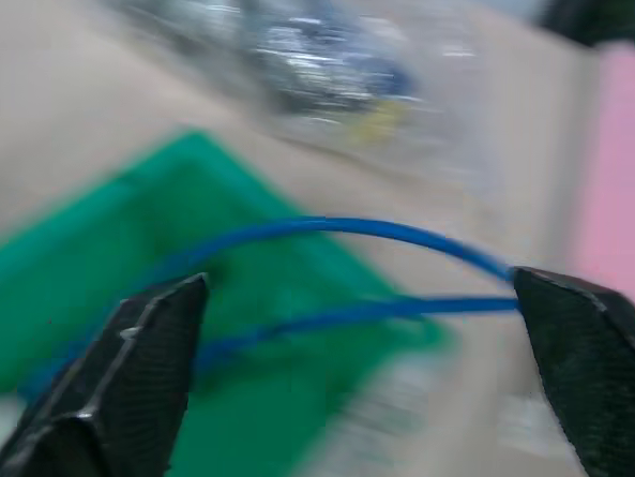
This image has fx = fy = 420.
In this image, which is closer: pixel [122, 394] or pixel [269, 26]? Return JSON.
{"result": "pixel [122, 394]"}

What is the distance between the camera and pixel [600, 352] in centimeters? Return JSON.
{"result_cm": 6.7}

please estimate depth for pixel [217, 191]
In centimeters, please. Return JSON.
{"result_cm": 16.4}

